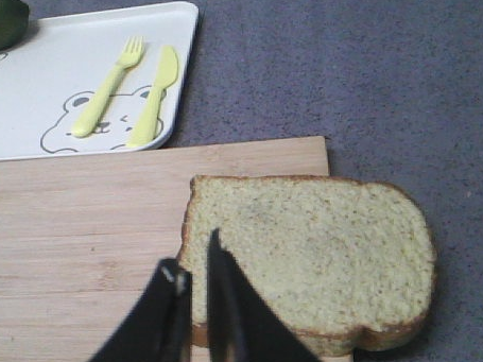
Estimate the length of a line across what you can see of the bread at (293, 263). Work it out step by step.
Actual size ~ 13.8 cm
Endpoints: (178, 257), (435, 272)
Apparent size = sqrt((435 - 178)**2 + (272 - 257)**2) = 257 px
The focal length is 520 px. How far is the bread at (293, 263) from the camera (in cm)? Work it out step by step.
Depth = focal length * actual size / apparent size = 520 * 13.8 / 257 = 27.9 cm
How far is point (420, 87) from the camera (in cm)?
43.3
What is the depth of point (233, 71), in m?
0.505
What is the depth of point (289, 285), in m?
0.283
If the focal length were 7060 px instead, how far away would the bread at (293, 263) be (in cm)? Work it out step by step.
Depth = focal length * actual size / apparent size = 7060 * 13.8 / 257 = 379.1 cm
